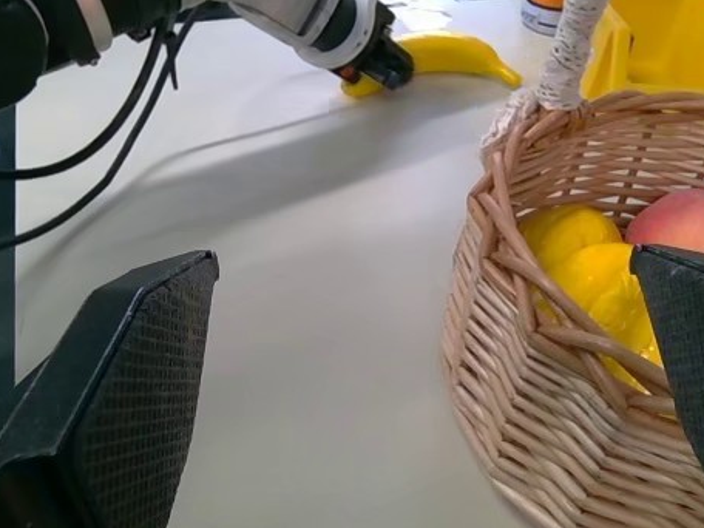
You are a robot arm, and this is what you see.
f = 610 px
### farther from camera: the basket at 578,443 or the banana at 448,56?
the banana

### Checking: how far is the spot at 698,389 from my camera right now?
about 8.3 centimetres

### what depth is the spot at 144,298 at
about 7.6 centimetres

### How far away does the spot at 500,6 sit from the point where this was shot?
about 68.4 centimetres

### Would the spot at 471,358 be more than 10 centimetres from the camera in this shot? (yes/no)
yes

